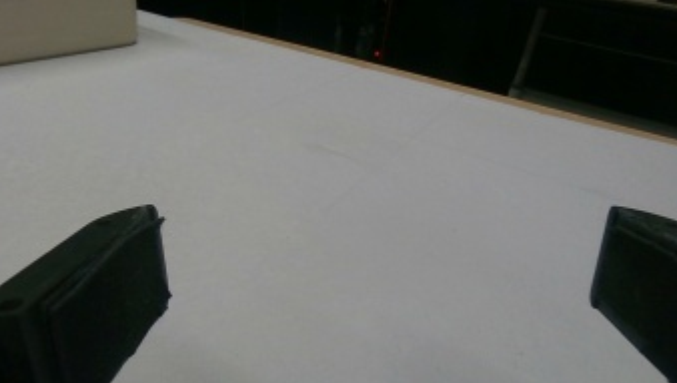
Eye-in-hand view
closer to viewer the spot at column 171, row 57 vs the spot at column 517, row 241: The spot at column 517, row 241
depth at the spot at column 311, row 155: 33.2 cm
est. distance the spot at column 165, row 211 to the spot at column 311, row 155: 12.0 cm
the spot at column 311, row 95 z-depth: 45.0 cm
